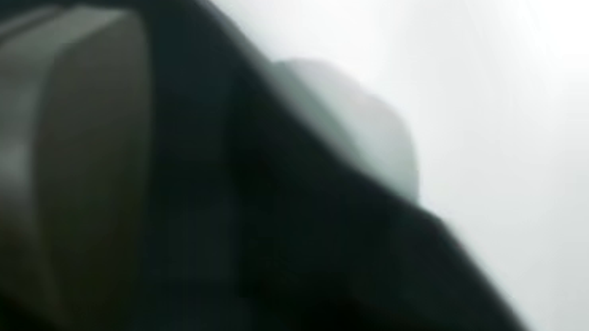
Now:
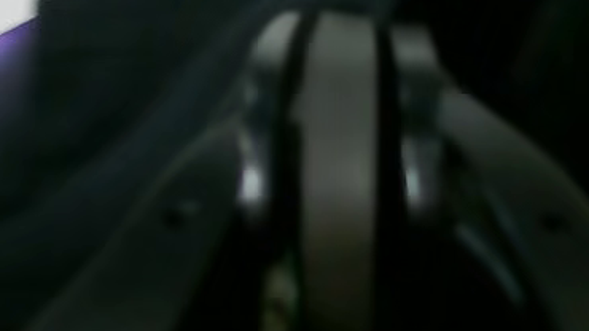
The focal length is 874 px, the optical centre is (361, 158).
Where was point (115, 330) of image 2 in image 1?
on the gripper
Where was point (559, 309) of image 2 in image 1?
on the gripper
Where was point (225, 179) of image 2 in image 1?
on the gripper
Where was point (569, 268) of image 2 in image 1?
on the gripper
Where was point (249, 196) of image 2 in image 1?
on the gripper
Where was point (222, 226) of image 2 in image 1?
on the gripper
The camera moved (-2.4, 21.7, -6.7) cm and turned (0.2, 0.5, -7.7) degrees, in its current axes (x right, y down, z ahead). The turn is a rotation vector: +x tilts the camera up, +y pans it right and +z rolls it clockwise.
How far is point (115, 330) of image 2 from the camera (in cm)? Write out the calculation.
Same point in image 1: it moves with the camera, so can't triangulate
Estimated depth ≈ 7.2 cm
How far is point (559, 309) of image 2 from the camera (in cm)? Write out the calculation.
Same point in image 1: it moves with the camera, so can't triangulate
Estimated depth ≈ 7.3 cm
